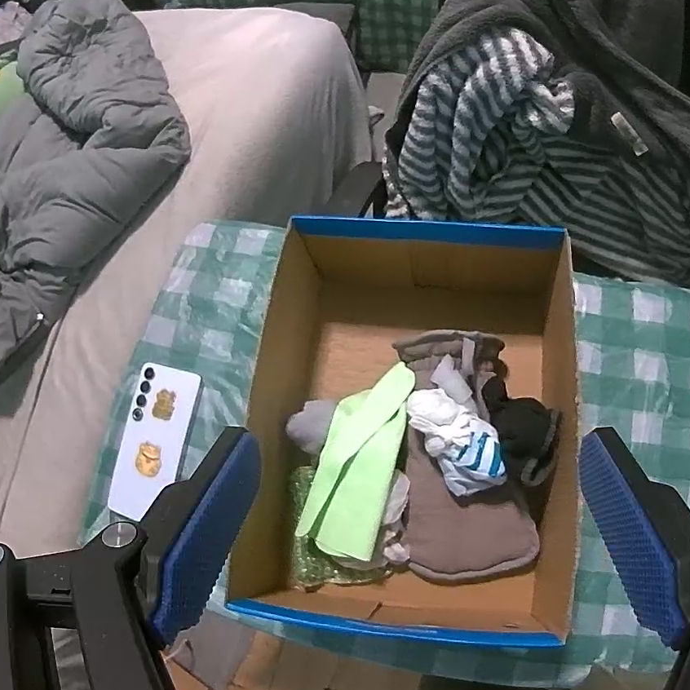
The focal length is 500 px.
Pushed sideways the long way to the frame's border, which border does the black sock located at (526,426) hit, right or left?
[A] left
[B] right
A
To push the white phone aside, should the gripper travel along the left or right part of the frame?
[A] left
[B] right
A
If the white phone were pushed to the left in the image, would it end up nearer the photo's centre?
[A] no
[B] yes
A
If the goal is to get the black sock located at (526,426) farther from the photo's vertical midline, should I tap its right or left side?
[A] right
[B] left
B
